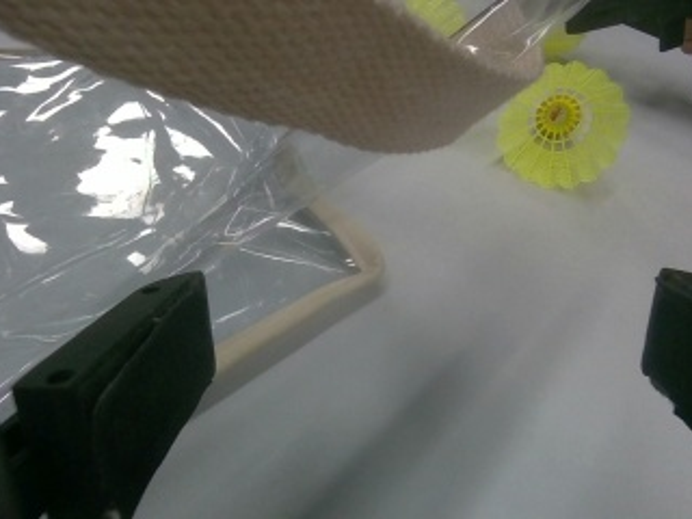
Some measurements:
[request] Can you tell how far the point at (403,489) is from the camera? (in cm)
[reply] about 13.4 cm
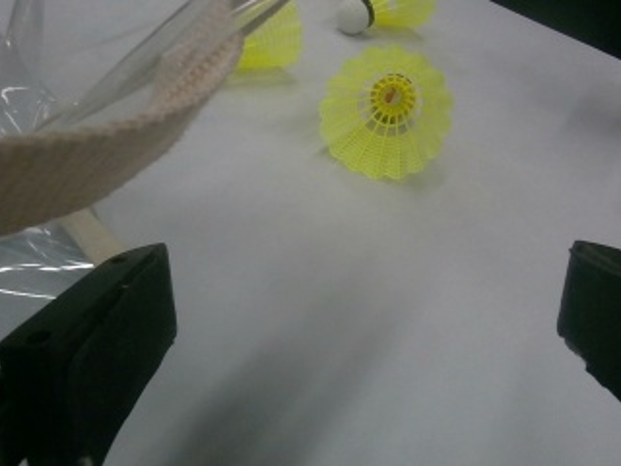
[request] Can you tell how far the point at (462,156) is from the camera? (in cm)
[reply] about 25.6 cm
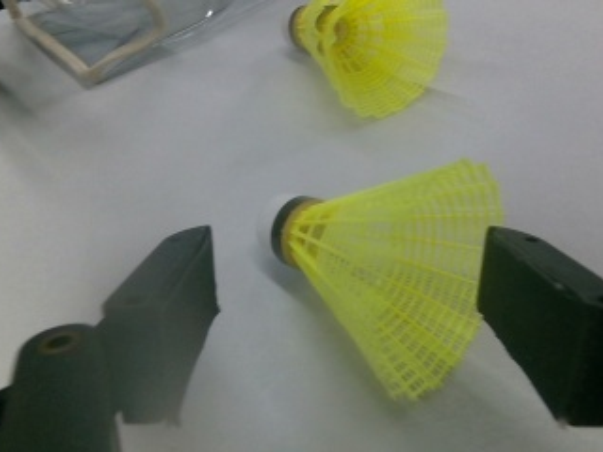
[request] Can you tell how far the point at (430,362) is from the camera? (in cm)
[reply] about 12.7 cm
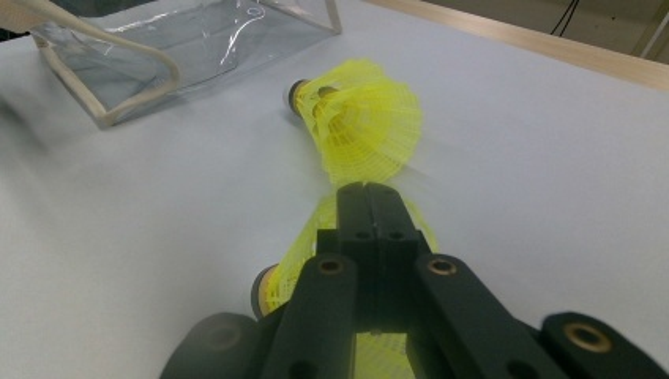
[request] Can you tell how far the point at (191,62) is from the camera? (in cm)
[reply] about 33.3 cm
